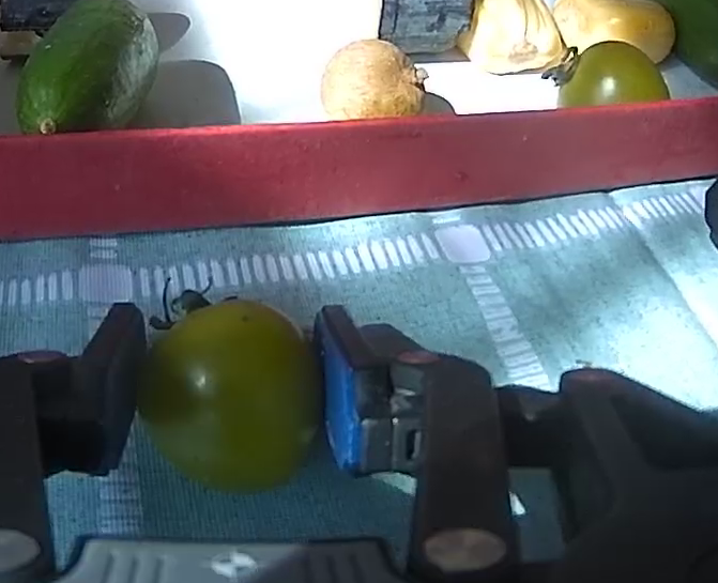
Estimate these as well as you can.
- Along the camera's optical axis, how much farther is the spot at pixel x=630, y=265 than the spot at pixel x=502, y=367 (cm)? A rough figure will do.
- 3cm
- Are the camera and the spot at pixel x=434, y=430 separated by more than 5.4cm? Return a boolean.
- true
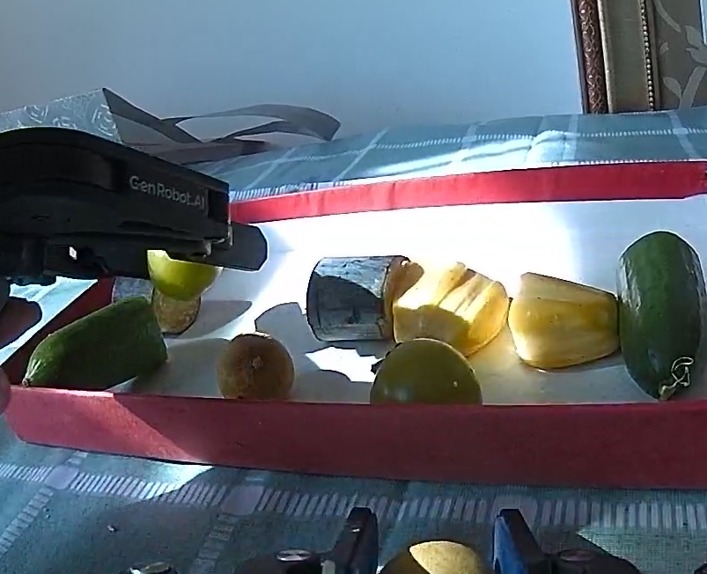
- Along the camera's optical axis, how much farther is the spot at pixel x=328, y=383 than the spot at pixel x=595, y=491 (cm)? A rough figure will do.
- 8cm
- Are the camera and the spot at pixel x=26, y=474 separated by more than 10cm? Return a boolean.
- true
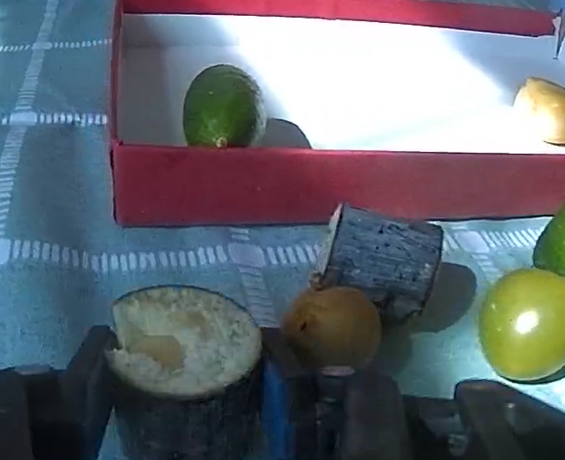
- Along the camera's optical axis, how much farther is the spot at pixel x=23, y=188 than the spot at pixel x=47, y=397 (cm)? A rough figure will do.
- 14cm
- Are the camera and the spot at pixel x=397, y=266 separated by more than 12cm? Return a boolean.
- true
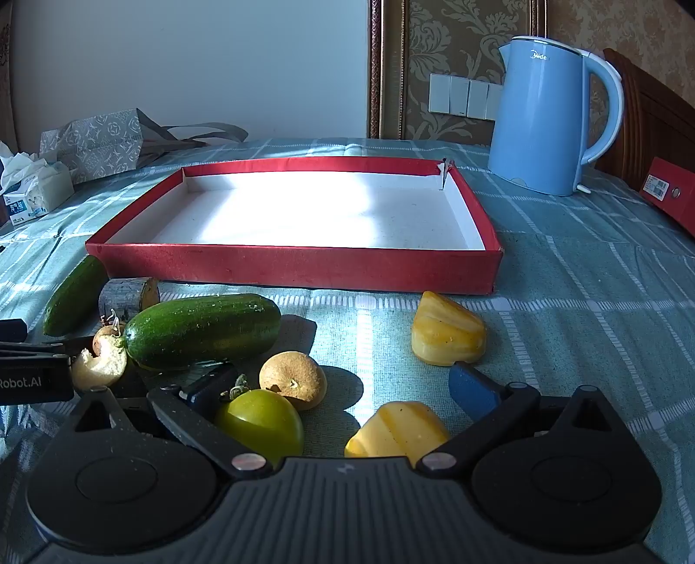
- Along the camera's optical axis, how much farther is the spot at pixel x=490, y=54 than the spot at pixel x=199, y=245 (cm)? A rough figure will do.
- 33cm
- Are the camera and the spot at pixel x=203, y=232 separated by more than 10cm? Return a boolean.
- true
